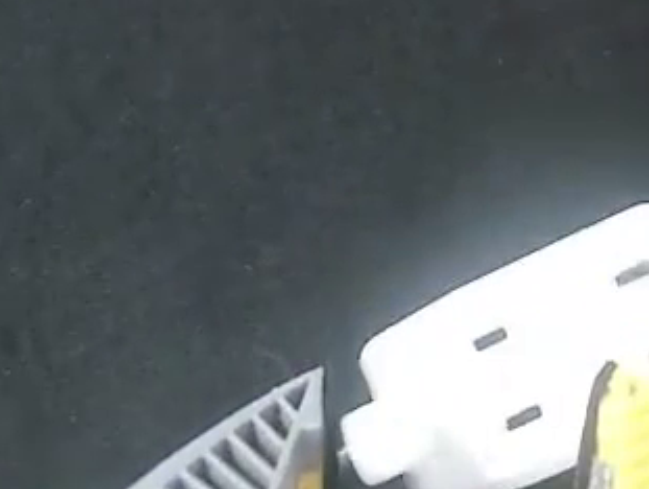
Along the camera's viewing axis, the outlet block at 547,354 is 137 mm out.
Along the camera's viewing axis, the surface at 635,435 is 105 mm out.
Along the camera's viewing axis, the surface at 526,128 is 162 mm out.
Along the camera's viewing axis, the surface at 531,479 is 137 mm out.
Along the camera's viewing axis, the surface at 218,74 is 176 mm out.
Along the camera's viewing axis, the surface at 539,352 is 138 mm out.
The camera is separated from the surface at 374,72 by 170 mm.
